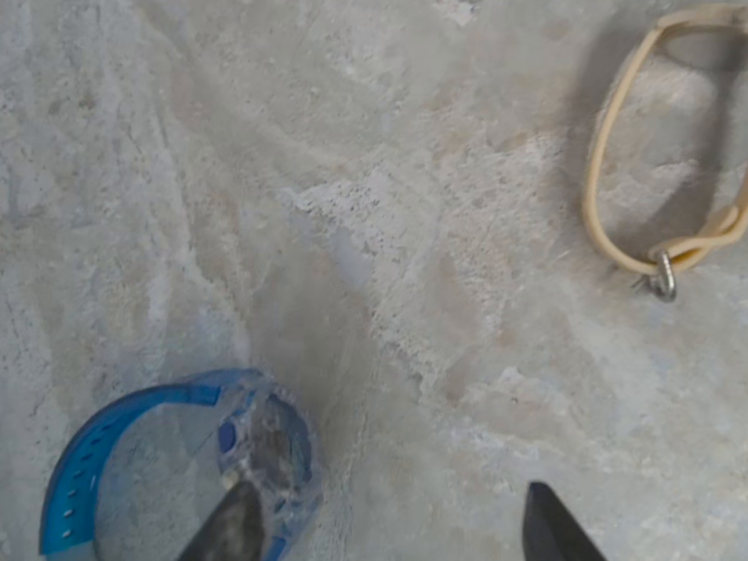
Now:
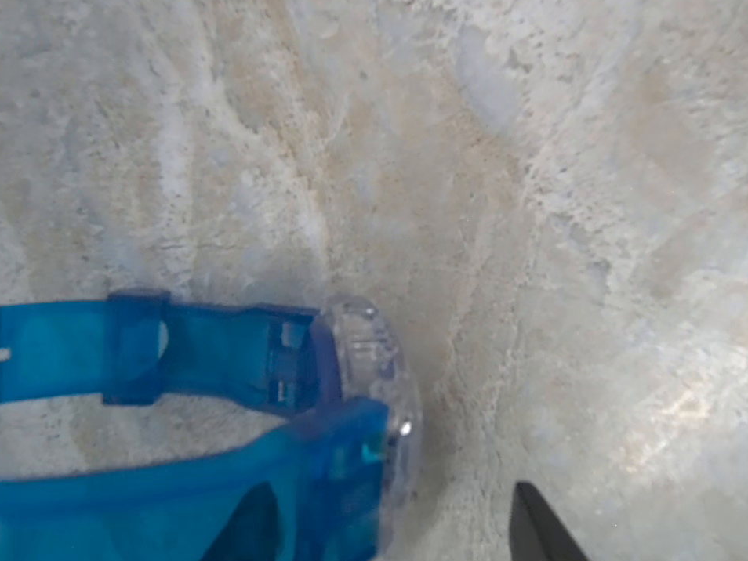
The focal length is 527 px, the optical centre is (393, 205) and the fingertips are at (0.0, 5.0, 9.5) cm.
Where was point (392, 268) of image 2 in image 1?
[289, 374]
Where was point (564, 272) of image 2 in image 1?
[394, 380]
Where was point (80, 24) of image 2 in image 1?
[112, 211]
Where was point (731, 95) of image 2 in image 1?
[488, 276]
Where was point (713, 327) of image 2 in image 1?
[484, 420]
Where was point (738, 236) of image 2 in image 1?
[496, 361]
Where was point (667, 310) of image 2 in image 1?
[456, 408]
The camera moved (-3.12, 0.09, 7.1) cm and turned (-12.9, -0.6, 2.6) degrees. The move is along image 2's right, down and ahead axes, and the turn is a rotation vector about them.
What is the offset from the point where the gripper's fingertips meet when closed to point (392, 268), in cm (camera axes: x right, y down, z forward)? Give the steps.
In image 1: (289, 374)
Lens distortion: small
Corrected for the turn = (289, 374) rotated by (12.9, 0.6, -2.6) degrees = (304, 254)
Shift in x = 304 - 392 = -88 px
Pixels from centre = 304 - 393 = -89 px
Depth = (focal length * move right - pixels from centre * move ahead) / shift = (527 * (-3.12) - (-89) * 7.1) / (-88) = (-1644.24 - (-631.9)) / (-88) = -1012.34 / (-88) = 11.5 cm
Right of the camera = (x - centre x) * depth / focal length = (392 - 393) * 11.5 / 527 = 0.0 cm
Down from the camera = (y - centre y) * depth / focal length = (268 - 205) * 11.5 / 527 = 1.4 cm
Offset = (right, down, depth) - fingertips = (0.0, 1.4, 11.5) - (0.0, 5.0, 9.5) = (0.0, -3.6, 2.0) cm
Between the fingers? no
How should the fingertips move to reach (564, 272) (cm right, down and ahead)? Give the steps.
In image 1: (394, 380)
Lens distortion: small
Corrected for the turn = (394, 380) rotated by (12.9, 0.6, -2.6) degrees = (404, 255)
Shift in x = 404 - 564 = -160 px
Pixels from centre = 404 - 393 = 11 px
Depth = (focal length * move right - pixels from centre * move ahead) / shift = (527 * (-3.12) - 11 * 7.1) / (-160) = (-1644.24 - 78.1) / (-160) = -1722.34 / (-160) = 10.8 cm
Right of the camera = (x - centre x) * depth / focal length = (564 - 393) * 10.8 / 527 = 3.5 cm
Down from the camera = (y - centre y) * depth / focal length = (272 - 205) * 10.8 / 527 = 1.4 cm
Offset = (right, down, depth) - fingertips = (3.5, 1.4, 10.8) - (0.0, 5.0, 9.5) = (3.5, -3.6, 1.3) cm
Between the fingers? no
